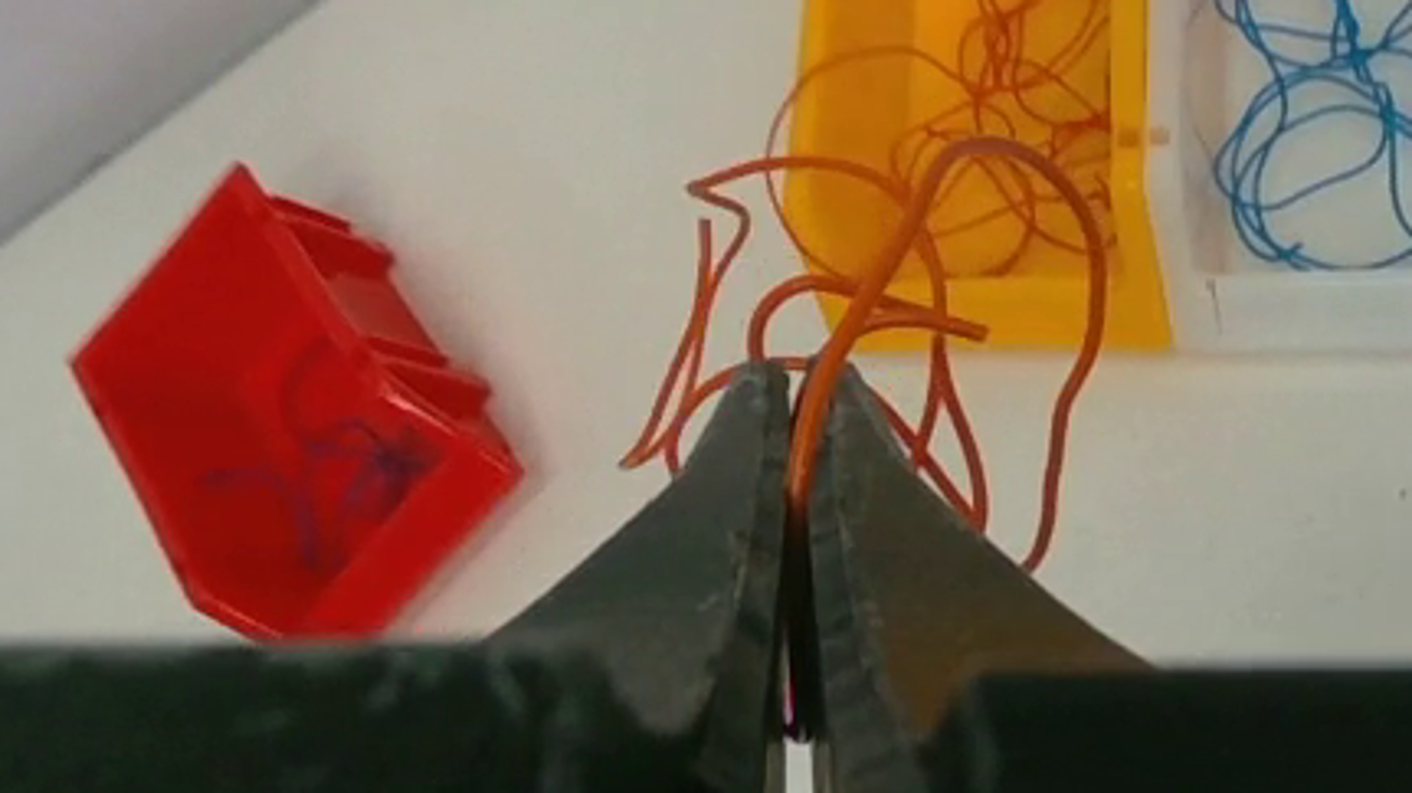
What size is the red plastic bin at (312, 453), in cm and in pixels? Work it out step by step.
Real span ≈ 13.5 cm
Edge pixels: (168, 549), (402, 297)
Span in pixels = √((402 − 168)² + (549 − 297)²) = 344 px
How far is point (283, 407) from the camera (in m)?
0.648
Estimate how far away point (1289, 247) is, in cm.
47.8
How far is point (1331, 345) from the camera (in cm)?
46.9
